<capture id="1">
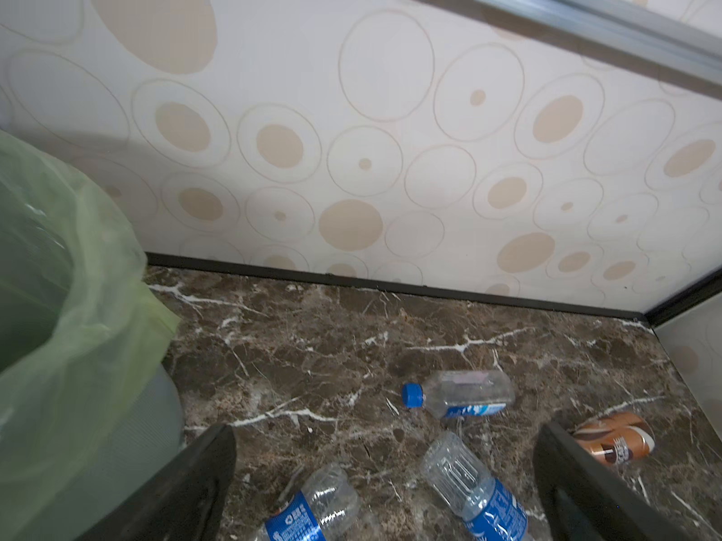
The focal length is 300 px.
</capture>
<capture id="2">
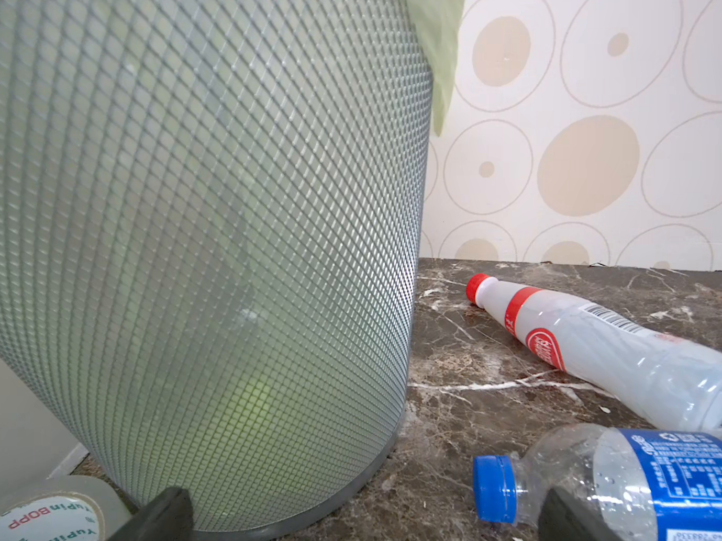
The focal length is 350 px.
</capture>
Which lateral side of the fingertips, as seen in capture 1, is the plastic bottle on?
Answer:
right
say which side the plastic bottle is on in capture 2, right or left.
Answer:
right
